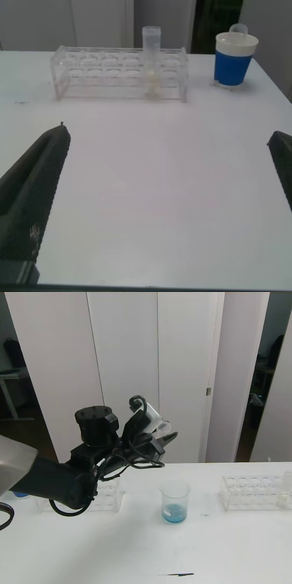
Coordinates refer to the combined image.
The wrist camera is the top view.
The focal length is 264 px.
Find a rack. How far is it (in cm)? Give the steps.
Pixel: (121, 73)
Edge pixels: (52, 73), (187, 74)
Apparent size = √((187 − 52)² + (74 − 73)²) = 135 px
Actual size ≈ 23.9 cm
Distance = focal length × actual size / apparent size = 264 × 23.9 / 135 = 46.7 cm
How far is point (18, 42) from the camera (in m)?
1.368
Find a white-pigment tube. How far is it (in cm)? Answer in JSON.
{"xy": [151, 60], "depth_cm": 46.4}
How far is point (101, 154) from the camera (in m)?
0.370
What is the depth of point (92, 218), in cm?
29.1
